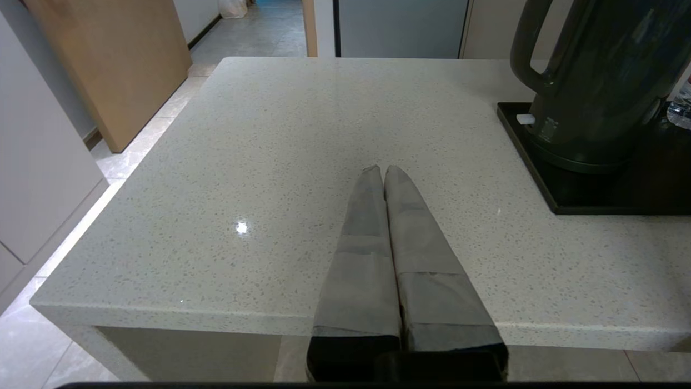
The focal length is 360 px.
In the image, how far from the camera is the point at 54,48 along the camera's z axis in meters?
1.44

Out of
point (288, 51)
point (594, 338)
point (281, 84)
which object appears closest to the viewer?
point (594, 338)

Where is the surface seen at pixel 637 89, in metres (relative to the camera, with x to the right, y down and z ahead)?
(0.326, -0.118, 0.395)

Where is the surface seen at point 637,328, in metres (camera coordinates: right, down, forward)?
(0.267, 0.123, 0.321)

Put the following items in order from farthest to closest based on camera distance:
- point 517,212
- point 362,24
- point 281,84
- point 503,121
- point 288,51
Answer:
point 288,51
point 362,24
point 281,84
point 503,121
point 517,212

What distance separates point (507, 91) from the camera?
2.084 feet

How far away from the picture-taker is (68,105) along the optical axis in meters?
1.58

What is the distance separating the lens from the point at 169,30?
216.9 cm

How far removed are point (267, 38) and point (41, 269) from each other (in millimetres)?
2154

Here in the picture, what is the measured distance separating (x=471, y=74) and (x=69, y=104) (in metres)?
1.72

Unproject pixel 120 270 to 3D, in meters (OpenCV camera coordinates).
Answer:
(-0.236, 0.080, 0.373)

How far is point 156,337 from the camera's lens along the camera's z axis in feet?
1.40

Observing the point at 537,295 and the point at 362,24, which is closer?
the point at 537,295

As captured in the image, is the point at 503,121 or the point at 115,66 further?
the point at 115,66

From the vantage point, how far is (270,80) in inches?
27.06

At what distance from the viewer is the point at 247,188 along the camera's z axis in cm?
46.5

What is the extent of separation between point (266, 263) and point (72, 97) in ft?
5.68

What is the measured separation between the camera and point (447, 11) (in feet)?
5.01

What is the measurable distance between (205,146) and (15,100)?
45.11 inches

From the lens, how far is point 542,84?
0.44m

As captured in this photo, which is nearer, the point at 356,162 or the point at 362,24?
the point at 356,162

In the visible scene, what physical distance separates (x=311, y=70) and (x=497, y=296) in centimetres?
54.9

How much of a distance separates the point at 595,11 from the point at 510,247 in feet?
0.89
